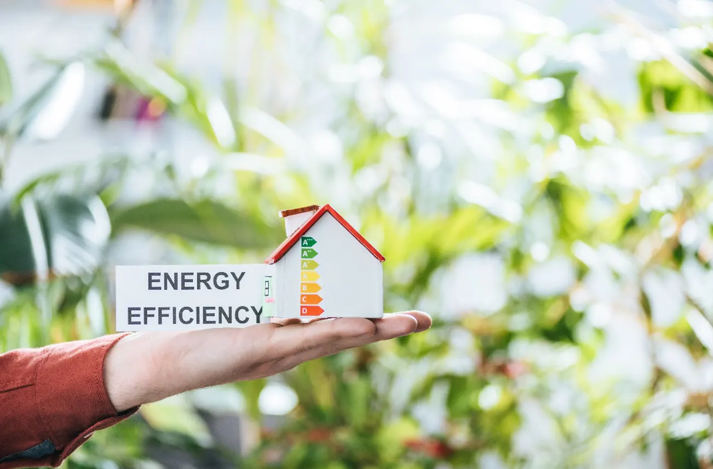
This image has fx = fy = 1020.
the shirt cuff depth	67.6cm
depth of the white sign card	70.9cm
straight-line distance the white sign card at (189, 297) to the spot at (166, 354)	5.8cm
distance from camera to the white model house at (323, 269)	70.7cm
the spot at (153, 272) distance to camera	70.6cm
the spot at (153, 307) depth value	70.8cm
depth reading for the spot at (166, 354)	66.4cm
